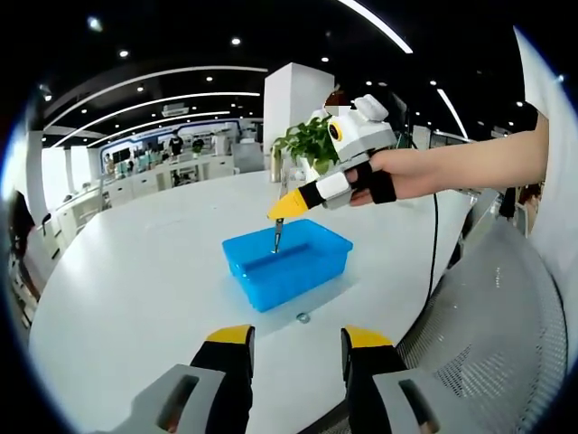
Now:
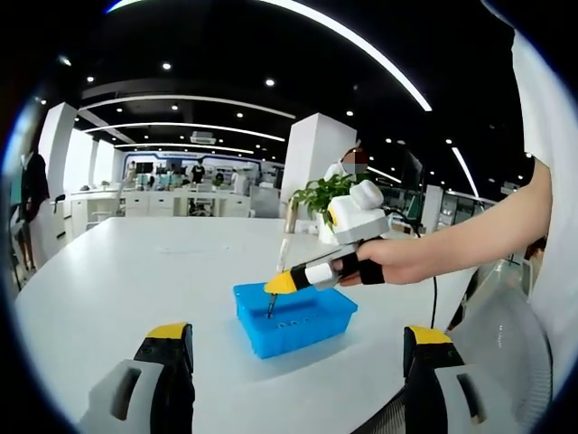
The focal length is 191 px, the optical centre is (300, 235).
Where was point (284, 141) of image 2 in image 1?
[260, 95]
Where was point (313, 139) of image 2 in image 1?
[290, 89]
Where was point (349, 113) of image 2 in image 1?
[325, 59]
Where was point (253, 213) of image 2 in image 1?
[238, 171]
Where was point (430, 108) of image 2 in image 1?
[411, 51]
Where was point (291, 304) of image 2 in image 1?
[283, 251]
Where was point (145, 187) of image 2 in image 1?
[126, 174]
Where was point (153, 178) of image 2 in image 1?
[132, 163]
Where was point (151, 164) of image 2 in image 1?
[127, 150]
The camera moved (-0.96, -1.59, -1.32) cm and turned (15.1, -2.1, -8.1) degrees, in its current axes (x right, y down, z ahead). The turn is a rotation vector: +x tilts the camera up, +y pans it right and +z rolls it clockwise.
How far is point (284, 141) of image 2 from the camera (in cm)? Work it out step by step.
In image 1: (260, 95)
Lens distortion: too large to triangulate
Depth by eye ≈ 473.4 cm
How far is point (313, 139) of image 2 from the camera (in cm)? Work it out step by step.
In image 1: (290, 89)
Lens distortion: too large to triangulate
Depth by eye ≈ 285.7 cm
